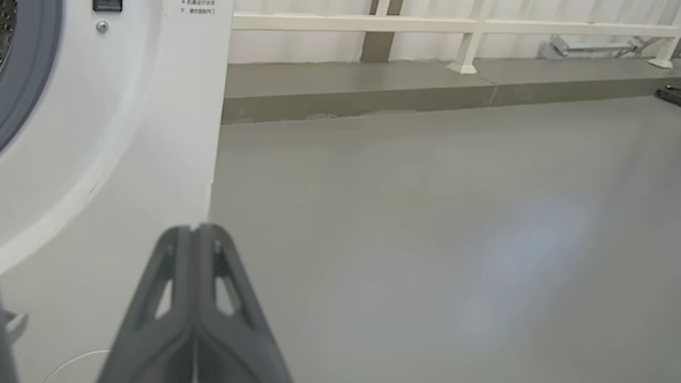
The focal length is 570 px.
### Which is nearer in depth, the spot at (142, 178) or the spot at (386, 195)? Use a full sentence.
Between the spot at (142, 178) and the spot at (386, 195), the one that comes first in depth is the spot at (142, 178).

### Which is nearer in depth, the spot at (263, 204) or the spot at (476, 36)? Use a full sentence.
Between the spot at (263, 204) and the spot at (476, 36), the one that comes first in depth is the spot at (263, 204).

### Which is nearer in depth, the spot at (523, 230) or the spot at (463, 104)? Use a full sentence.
Between the spot at (523, 230) and the spot at (463, 104), the one that comes first in depth is the spot at (523, 230).

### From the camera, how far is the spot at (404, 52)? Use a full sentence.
From the viewpoint of this photo, the spot at (404, 52) is 173.2 cm away.

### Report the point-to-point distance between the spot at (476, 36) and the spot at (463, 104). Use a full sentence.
Between the spot at (476, 36) and the spot at (463, 104), the distance is 19.3 cm.

